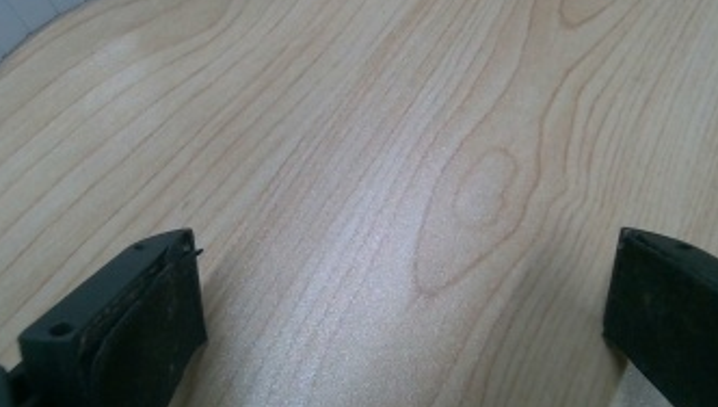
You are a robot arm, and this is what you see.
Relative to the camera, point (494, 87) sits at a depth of 131 mm.
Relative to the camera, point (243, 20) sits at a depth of 143 mm.
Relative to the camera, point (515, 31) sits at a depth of 142 mm.
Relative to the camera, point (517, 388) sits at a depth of 91 mm.
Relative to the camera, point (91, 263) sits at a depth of 104 mm.
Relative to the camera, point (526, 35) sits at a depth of 141 mm.
